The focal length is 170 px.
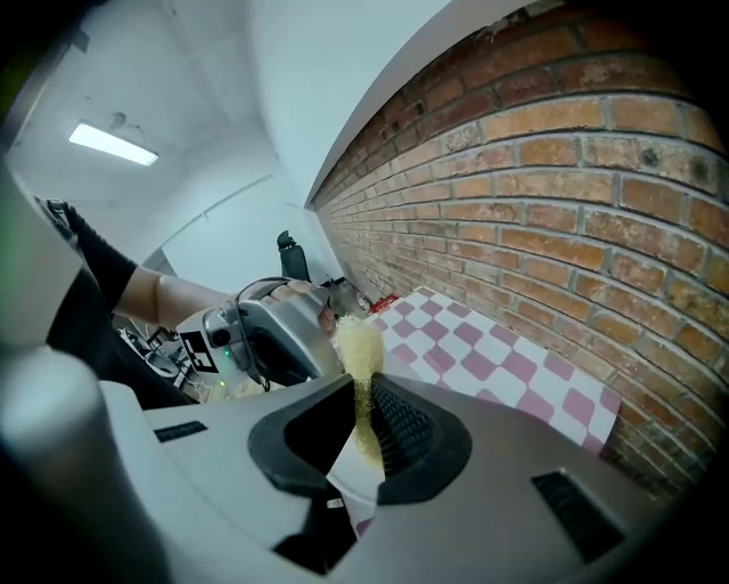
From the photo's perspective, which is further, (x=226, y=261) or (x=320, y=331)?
(x=226, y=261)

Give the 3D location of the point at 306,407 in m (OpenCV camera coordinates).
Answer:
(-0.024, 0.051, 0.064)

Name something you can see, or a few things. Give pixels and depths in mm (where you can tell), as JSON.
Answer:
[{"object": "brick wall", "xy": [548, 147]}, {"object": "yellow sponge", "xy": [358, 351], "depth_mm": 104}]

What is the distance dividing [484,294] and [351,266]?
1.727 meters

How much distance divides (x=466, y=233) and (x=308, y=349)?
0.491m

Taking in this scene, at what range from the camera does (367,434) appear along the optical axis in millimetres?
100

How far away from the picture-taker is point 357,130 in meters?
0.487

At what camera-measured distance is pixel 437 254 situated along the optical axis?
587 millimetres

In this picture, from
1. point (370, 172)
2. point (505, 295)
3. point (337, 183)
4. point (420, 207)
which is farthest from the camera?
point (337, 183)

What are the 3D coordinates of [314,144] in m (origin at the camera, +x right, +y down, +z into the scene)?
(-0.234, -0.698, 0.674)

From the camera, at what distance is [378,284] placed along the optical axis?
142.4 centimetres

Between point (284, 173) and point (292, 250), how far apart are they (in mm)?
1499

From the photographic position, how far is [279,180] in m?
2.257

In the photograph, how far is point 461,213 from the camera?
0.407 m

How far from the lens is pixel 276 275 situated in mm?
2663

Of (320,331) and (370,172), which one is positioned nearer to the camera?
(320,331)

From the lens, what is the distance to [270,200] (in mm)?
2304

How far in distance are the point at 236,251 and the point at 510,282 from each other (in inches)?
123.14
